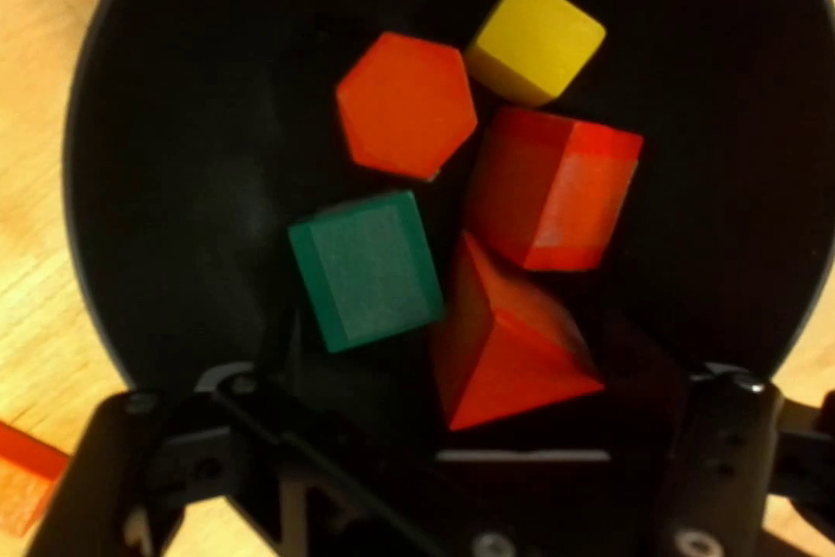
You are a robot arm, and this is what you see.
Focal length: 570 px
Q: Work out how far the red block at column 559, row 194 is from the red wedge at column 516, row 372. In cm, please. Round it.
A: Straight line: 5 centimeters.
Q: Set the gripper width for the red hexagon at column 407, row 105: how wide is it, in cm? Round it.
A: Maybe 4 centimeters.
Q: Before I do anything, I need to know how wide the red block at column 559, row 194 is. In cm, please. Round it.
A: Looks like 4 centimeters.
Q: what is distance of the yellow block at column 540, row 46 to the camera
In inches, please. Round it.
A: Around 6 inches.
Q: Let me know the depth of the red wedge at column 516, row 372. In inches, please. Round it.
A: Roughly 6 inches from the viewpoint.
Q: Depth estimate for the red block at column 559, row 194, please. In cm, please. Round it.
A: Somewhere near 15 centimeters.
